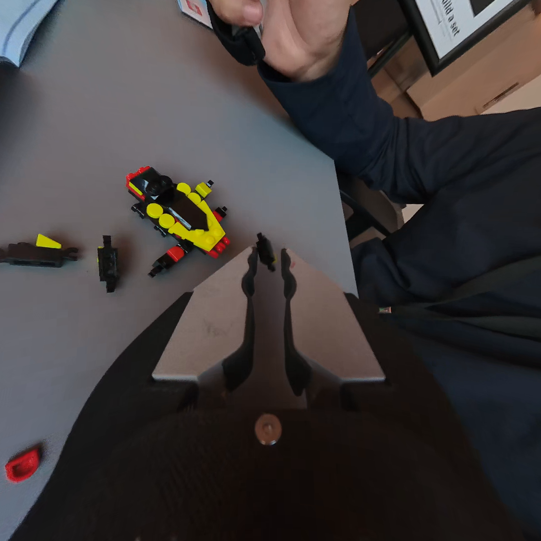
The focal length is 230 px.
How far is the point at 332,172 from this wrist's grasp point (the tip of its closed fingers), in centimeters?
21.3

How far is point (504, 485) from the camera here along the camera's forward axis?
0.589 feet

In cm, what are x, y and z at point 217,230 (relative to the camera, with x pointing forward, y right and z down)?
(14.1, -3.3, -2.5)

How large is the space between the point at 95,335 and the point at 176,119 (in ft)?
0.546

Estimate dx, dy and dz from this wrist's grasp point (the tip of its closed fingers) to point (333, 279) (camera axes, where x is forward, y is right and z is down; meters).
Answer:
(0.077, 0.064, 0.024)

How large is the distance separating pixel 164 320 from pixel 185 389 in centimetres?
2.9

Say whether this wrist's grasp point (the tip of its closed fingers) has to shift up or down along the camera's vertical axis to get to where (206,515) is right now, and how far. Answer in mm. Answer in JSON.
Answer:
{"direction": "down", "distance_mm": 57}

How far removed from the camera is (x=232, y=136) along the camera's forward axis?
0.694ft

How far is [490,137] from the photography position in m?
0.272

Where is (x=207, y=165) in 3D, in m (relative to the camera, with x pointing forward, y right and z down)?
(0.182, -0.051, -0.084)

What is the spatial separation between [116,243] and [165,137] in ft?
0.306

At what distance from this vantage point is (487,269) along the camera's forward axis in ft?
0.756

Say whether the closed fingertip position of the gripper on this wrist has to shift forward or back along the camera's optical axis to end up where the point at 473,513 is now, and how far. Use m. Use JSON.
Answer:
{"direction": "back", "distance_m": 0.112}

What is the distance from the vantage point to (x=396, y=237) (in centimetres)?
33.5

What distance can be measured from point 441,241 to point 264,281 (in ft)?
0.749

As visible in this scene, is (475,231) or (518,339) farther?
(475,231)

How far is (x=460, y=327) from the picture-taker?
0.727 ft

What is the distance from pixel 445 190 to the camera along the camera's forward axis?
29.5 cm

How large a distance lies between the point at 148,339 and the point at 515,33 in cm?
617.9

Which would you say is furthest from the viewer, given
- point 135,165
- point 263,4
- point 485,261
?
point 263,4

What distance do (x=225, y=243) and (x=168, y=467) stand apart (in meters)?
0.118

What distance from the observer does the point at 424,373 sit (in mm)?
65

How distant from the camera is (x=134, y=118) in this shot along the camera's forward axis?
0.158 m

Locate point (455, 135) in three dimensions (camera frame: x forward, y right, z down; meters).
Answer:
(0.299, 0.243, -0.178)

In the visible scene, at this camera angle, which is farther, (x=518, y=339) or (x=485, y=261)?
(x=485, y=261)

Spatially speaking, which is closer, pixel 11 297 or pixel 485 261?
pixel 11 297

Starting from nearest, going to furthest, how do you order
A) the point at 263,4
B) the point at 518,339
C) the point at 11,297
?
the point at 11,297, the point at 518,339, the point at 263,4
